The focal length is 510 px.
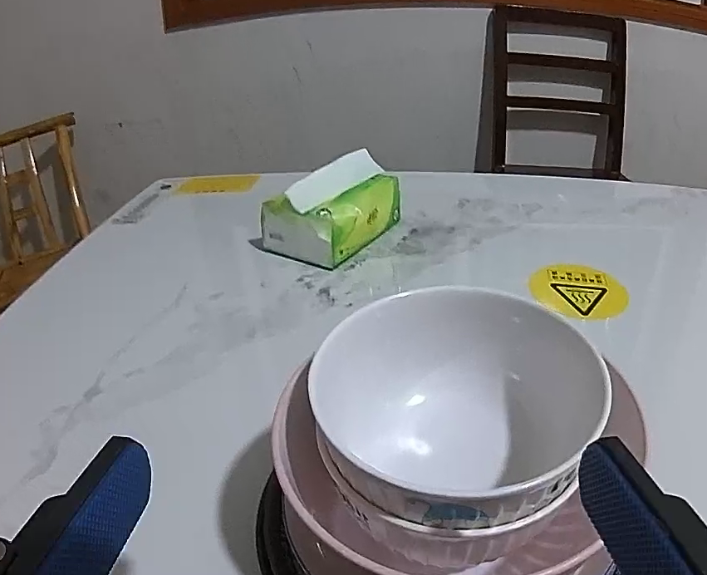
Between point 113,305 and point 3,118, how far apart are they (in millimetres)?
1352

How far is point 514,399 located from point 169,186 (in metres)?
0.72

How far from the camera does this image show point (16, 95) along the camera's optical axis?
50.75 inches

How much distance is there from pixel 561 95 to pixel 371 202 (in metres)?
0.89

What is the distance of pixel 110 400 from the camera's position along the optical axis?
37.5 centimetres

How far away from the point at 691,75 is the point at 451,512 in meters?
1.43

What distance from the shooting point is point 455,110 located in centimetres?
123.6

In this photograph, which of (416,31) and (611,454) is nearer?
(611,454)

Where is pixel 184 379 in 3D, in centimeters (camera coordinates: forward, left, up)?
(39.5, 13.6, -7.4)

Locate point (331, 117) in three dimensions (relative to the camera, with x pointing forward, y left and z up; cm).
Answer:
(127.9, 5.9, 43.9)

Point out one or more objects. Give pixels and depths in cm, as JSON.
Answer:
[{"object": "pink bowl", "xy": [450, 547], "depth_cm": 16.4}, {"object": "white bowl", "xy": [454, 394], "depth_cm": 24.0}, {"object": "green tissue box", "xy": [331, 221], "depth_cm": 50.9}, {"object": "round yellow warning sticker", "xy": [576, 296], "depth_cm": 45.8}, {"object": "dark wooden chair", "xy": [557, 105], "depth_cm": 116.1}]

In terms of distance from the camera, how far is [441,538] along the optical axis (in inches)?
6.38

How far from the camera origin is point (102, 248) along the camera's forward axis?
62.5 centimetres

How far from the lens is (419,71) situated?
1.20m

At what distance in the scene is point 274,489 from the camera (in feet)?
0.85

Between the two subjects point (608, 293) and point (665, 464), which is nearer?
point (665, 464)

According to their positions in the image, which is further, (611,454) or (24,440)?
(24,440)

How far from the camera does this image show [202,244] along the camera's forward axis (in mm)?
603
